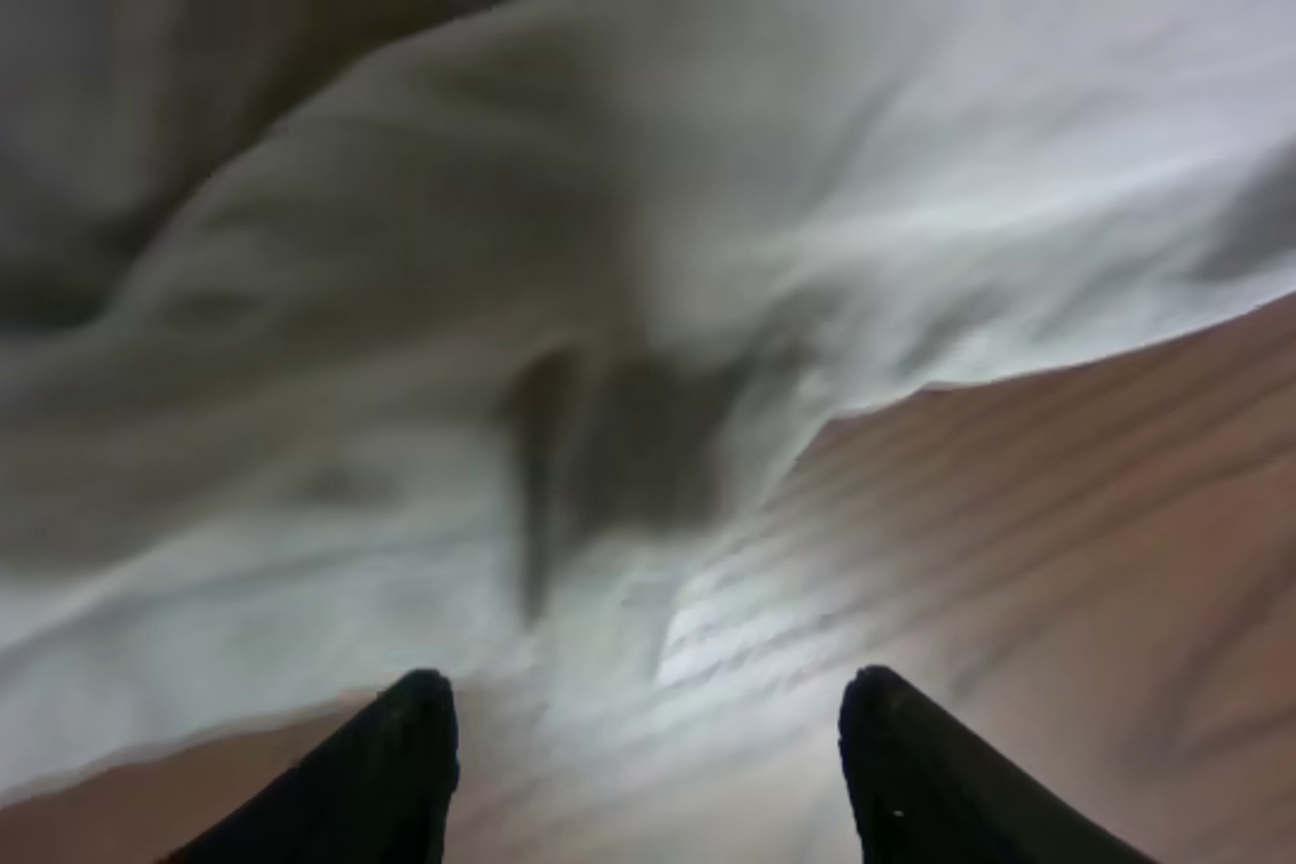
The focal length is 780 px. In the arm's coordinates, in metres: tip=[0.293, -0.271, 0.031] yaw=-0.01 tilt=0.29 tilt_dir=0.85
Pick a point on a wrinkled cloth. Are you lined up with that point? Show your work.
Wrinkled cloth: at (366, 363)
Going straight down, the gripper lands at: (602, 573)
Gap right in the image ≈ -0.035 m
Gap up in the image ≈ 0.038 m
Image right, in the arm's axes = (cos(yaw), sin(yaw)) = (cos(-0.01), sin(-0.01)) = (1.000, -0.010)
Image up, in the arm's axes = (-sin(yaw), cos(yaw)) = (0.010, 1.000)
Move = gap right × image right + gap up × image up = -0.035 × (1.000, -0.010) + 0.038 × (0.010, 1.000) = (-0.035, 0.038) m
New position = tip + move = (0.293, -0.271) + (-0.035, 0.038) = (0.258, -0.233) m
Distance to move = √((-0.035)² + 0.038²) = 0.052 m
Lined up (within 0.02 m)? 0.052 ≥ 0.02, so no
